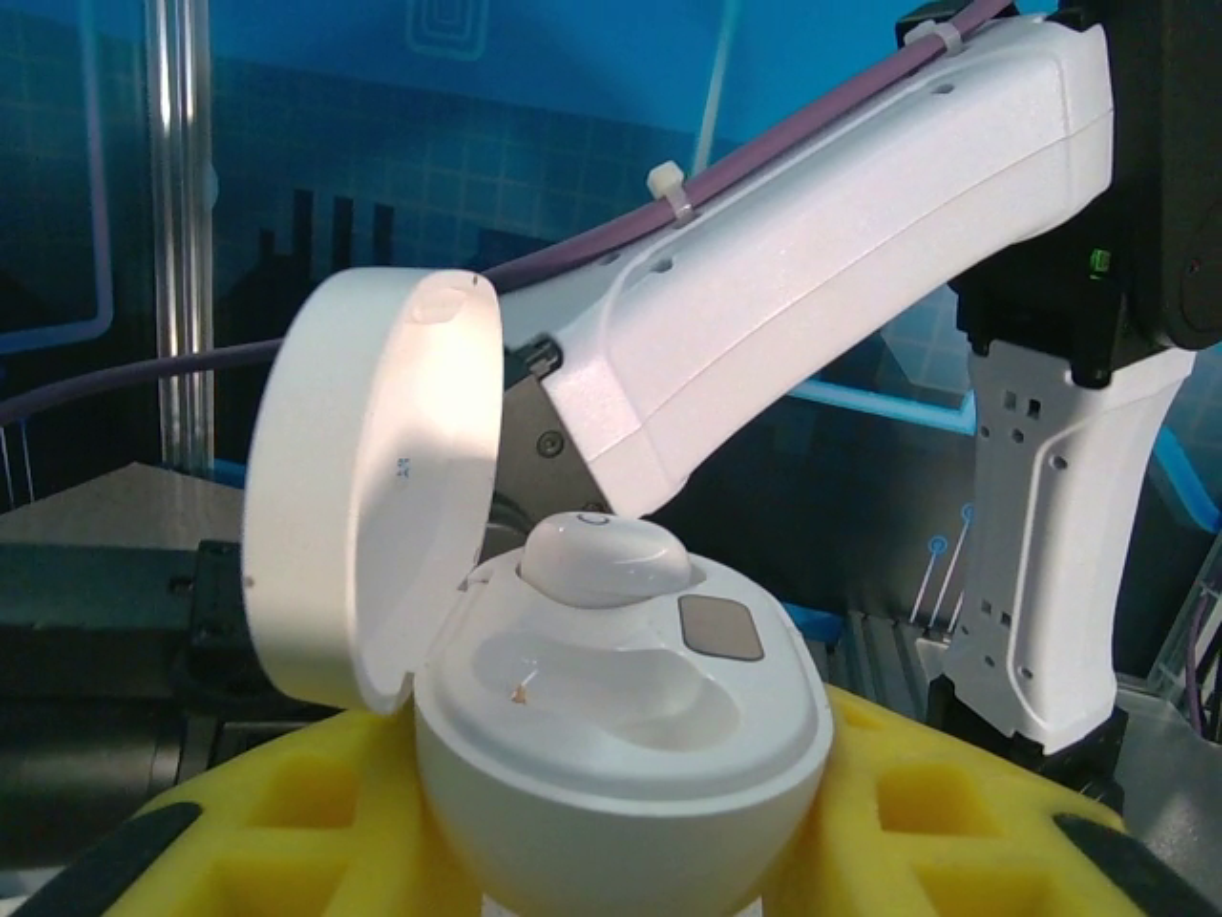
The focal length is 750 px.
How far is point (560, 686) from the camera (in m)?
0.065
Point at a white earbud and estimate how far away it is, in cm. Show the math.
Pixel: (583, 558)
Edge pixels: (523, 551), (691, 575)
Apparent size = √((691 - 523)² + (575 - 551)²) = 170 px
Physical size ≈ 1.9 cm
Distance = focal length × physical size / apparent size = 750 × 1.9 / 170 = 8.4 cm
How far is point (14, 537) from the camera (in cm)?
61.1
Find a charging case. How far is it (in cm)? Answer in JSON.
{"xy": [617, 698], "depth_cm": 6.4}
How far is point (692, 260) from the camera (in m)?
0.183
